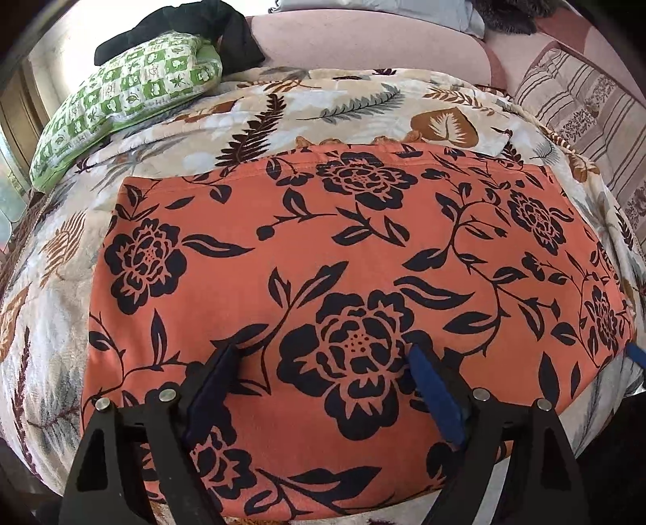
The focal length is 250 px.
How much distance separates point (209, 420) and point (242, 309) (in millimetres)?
61

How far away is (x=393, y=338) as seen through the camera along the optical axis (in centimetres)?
11.0

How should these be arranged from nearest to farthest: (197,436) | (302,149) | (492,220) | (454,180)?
(197,436) < (492,220) < (454,180) < (302,149)

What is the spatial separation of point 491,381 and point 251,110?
0.423 m

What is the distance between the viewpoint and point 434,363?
0.087 metres

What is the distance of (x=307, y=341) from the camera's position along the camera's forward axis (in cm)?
11.2

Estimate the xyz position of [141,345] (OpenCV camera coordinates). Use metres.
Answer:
(-0.104, 0.039, 0.110)

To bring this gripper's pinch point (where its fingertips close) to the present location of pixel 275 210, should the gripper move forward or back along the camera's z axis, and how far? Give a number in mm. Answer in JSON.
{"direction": "forward", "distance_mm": 28}

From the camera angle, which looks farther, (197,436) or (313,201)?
(313,201)

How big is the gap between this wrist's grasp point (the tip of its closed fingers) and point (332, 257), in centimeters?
4.7

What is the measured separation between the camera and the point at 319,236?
0.478 feet

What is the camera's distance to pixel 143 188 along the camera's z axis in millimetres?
179

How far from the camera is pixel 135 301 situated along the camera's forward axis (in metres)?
0.125

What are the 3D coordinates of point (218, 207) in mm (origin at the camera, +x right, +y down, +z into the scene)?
(-75, -51, 163)

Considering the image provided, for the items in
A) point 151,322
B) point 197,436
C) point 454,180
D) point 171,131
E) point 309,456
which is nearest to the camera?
point 197,436

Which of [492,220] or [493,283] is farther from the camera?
[492,220]

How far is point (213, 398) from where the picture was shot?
7.8 cm

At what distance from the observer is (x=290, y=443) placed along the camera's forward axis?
0.282ft

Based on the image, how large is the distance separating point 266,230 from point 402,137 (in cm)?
23.8

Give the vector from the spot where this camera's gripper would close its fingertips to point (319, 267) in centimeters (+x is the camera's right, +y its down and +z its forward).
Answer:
(-0.1, -4.0, 0.3)

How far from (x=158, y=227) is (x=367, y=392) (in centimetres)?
17.7

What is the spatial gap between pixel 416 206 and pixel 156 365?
191 mm

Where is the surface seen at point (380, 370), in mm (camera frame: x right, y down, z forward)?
(26, 41, 102)

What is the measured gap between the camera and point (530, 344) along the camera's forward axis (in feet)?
0.329

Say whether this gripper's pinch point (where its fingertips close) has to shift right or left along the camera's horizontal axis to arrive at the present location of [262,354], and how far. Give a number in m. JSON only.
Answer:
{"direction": "left", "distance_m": 0.027}

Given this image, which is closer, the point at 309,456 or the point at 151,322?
the point at 309,456
